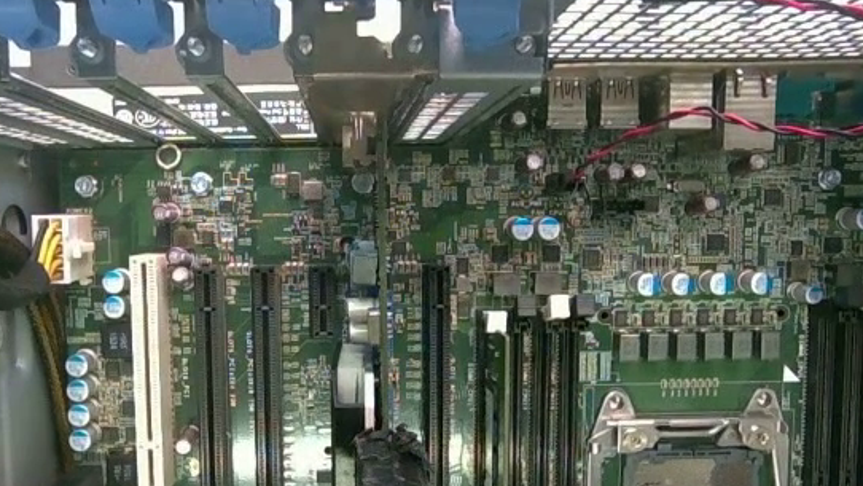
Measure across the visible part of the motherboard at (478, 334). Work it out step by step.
Real size ≈ 27.4 cm
Edge pixels: (68, 312), (807, 352)
Apparent size = √((807 - 68)² + (352 - 312)²) = 740 px
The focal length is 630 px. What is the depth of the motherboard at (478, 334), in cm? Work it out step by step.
Distance = focal length · real size / apparent size = 630 · 27.4 / 740 = 23.3 cm
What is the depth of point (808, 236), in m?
0.23
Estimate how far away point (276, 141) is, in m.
0.22
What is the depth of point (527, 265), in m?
0.23
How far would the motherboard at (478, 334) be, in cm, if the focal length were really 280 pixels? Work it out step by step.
Distance = focal length · real size / apparent size = 280 · 27.4 / 740 = 10.4 cm
